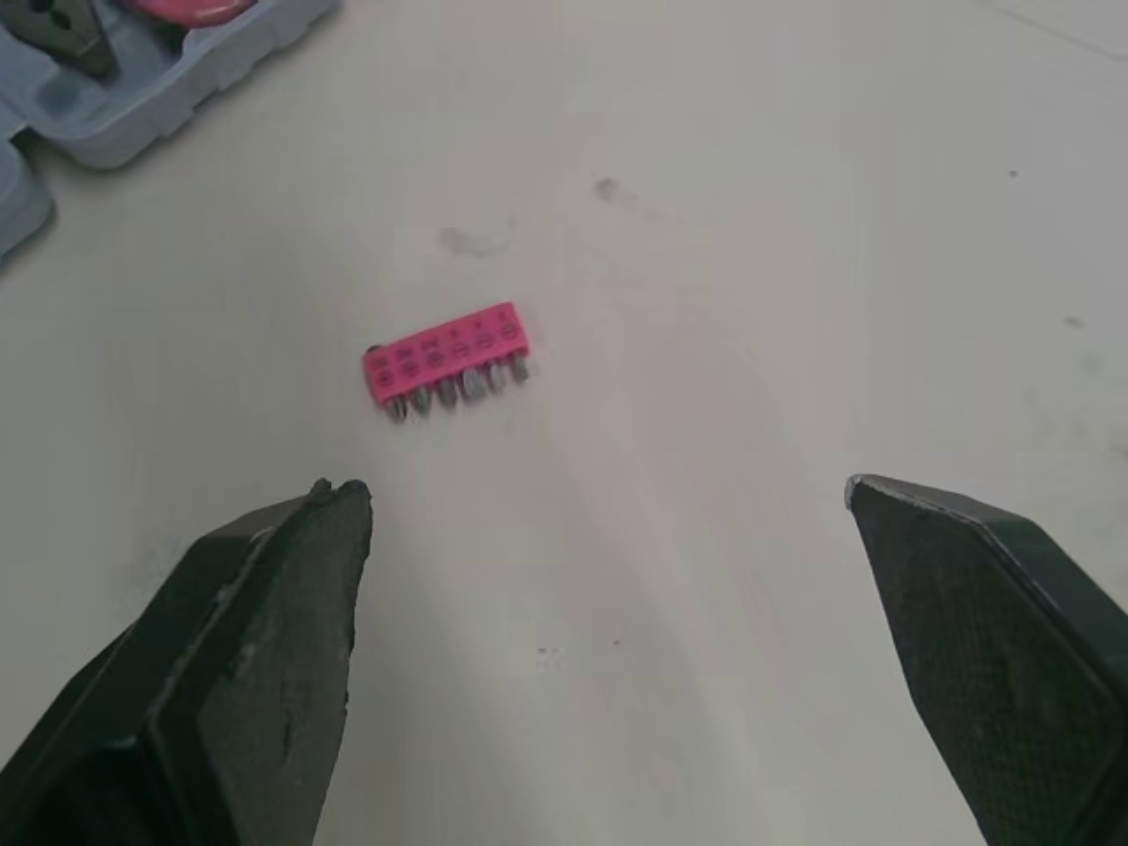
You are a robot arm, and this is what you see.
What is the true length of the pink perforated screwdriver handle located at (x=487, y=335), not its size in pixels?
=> Based on the photo, the length of the pink perforated screwdriver handle located at (x=487, y=335) is estimated at 4.6 cm.
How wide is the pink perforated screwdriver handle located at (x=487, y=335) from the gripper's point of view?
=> The pink perforated screwdriver handle located at (x=487, y=335) measures 1.5 cm across.
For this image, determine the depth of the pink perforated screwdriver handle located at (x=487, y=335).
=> From the lens, the pink perforated screwdriver handle located at (x=487, y=335) is about 19.5 cm away.
